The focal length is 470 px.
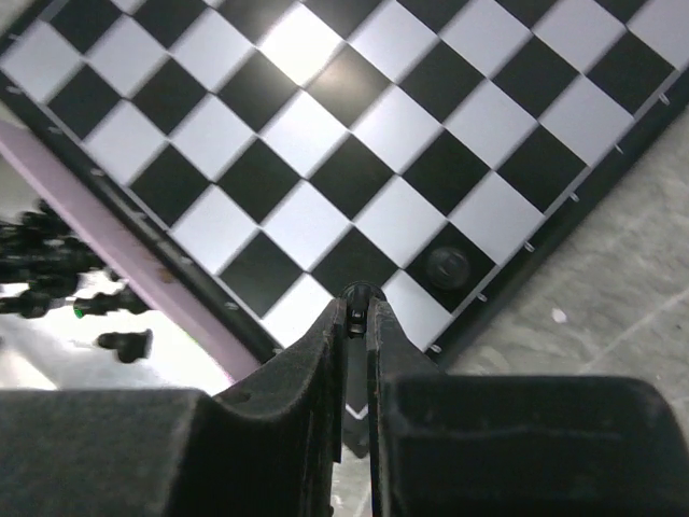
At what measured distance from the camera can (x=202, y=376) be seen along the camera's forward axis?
24.0 centimetres

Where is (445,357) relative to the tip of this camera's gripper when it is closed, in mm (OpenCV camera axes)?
(41, 27, 63)

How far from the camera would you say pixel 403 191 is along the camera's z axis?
21.9 cm

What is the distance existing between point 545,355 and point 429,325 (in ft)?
0.202

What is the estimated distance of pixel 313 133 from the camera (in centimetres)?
22.7

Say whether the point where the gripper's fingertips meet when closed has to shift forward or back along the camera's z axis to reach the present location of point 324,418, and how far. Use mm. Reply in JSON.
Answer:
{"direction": "back", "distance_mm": 74}

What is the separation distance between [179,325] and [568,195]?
0.593 ft

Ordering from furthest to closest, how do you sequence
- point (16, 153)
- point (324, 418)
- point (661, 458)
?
point (16, 153) > point (324, 418) > point (661, 458)

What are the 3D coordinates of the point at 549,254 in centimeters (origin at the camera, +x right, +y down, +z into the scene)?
(9.5, -0.2, 21.0)

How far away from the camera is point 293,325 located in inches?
8.74

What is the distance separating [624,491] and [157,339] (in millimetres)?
246

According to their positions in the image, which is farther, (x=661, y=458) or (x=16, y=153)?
(x=16, y=153)

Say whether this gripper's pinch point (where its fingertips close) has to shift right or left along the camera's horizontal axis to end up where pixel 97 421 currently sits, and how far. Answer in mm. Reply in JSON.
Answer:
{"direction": "left", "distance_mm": 22}

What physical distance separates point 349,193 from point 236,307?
76mm

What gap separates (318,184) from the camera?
0.225 metres

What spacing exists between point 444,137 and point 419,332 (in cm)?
9.2

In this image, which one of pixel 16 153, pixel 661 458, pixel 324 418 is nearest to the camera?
pixel 661 458

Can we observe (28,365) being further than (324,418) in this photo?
Yes

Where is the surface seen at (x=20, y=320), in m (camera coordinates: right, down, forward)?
(-0.169, 0.032, 0.256)

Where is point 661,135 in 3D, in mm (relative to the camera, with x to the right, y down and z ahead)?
(149, -58, 208)

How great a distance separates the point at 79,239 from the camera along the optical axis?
0.819 feet

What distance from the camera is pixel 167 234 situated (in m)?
0.234

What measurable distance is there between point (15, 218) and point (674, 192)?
1.114 feet

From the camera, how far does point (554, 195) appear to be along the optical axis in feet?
0.689

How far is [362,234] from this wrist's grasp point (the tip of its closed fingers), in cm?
7.7

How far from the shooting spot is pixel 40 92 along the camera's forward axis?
24.8 centimetres

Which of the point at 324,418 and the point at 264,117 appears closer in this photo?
the point at 324,418
